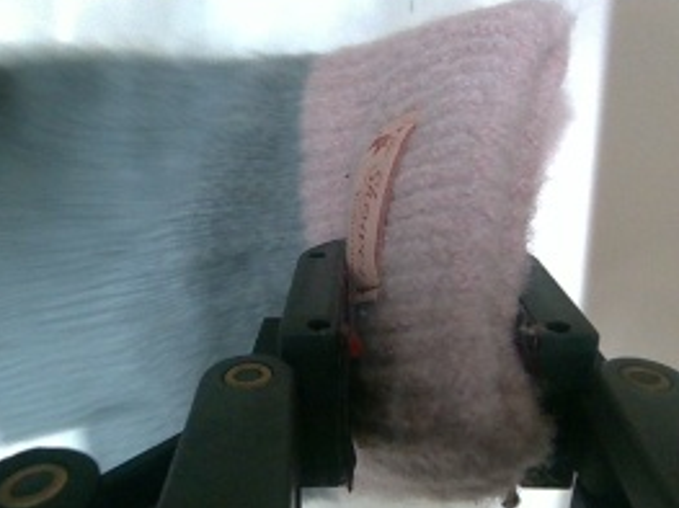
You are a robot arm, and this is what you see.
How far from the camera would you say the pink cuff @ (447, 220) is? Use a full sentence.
The z-distance from the camera to the pink cuff @ (447, 220) is 0.103 metres.
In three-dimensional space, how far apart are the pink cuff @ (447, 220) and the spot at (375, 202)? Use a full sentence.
The real-world distance between the pink cuff @ (447, 220) and the spot at (375, 202) is approximately 0.018 metres.
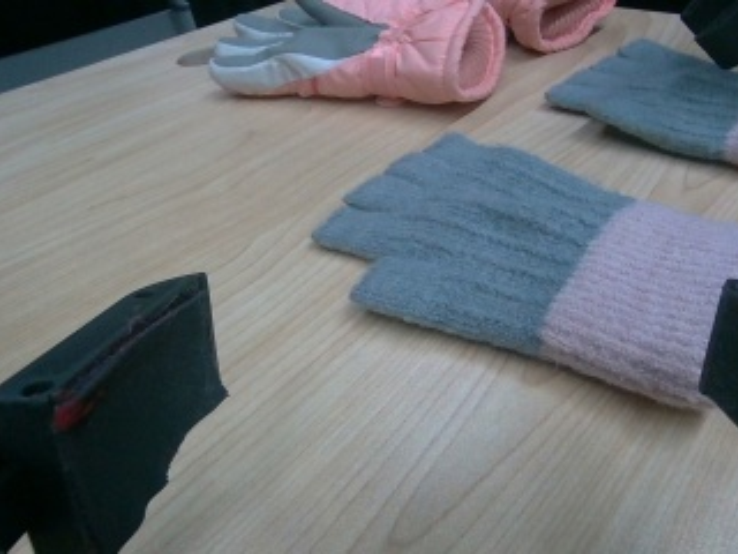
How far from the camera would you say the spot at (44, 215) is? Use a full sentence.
The z-distance from the camera to the spot at (44, 215) is 0.264 metres.
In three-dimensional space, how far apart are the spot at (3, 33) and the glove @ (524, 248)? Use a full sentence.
The real-world distance between the spot at (3, 33) and the glove @ (524, 248) is approximately 1.362 metres.
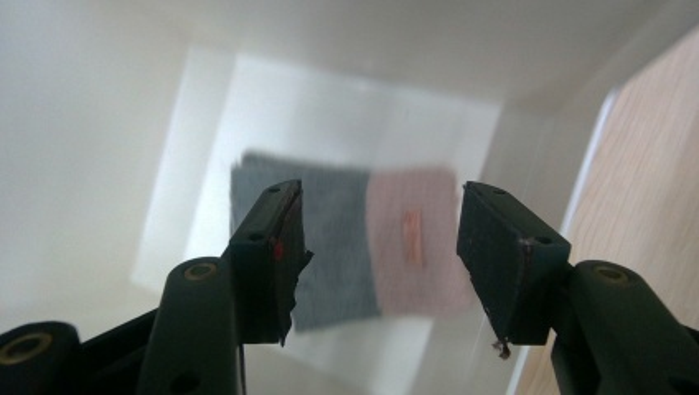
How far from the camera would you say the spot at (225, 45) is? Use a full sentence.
The z-distance from the camera to the spot at (225, 45) is 0.271 metres.
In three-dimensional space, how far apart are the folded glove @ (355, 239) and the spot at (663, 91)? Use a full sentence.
The real-world distance between the folded glove @ (355, 239) and the spot at (663, 91) is approximately 0.196 metres.
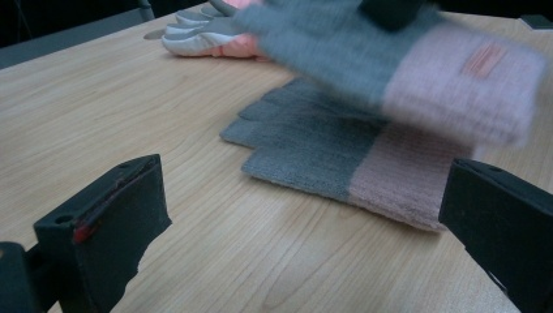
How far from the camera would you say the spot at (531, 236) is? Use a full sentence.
The z-distance from the camera to the spot at (531, 236) is 0.063 metres.
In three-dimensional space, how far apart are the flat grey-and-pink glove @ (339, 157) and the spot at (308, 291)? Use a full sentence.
The real-world distance between the flat grey-and-pink glove @ (339, 157) and the spot at (308, 291) is approximately 0.078 metres.
